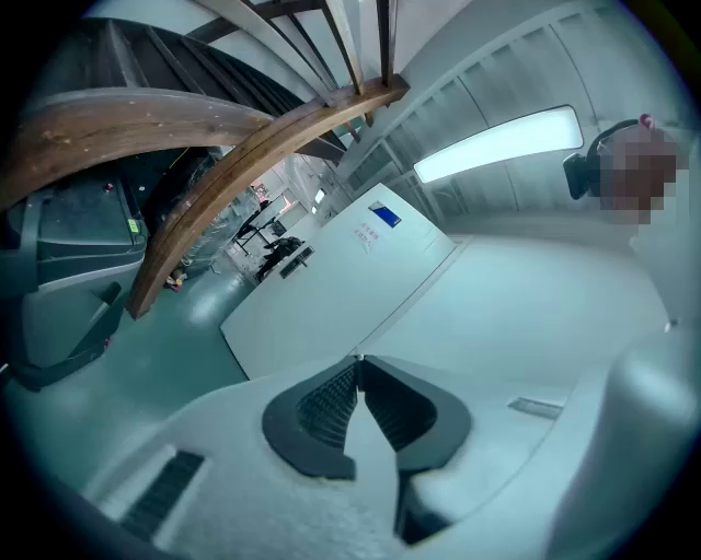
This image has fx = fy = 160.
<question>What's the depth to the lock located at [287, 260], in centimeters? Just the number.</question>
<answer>128</answer>
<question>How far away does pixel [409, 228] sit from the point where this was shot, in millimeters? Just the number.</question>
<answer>1244</answer>
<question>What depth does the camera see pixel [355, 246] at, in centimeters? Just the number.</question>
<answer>126</answer>
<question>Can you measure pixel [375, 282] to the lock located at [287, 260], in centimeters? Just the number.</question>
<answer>72</answer>
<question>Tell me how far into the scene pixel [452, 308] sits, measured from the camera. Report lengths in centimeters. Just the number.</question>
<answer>86</answer>
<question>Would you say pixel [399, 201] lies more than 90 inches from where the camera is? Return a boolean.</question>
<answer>False</answer>
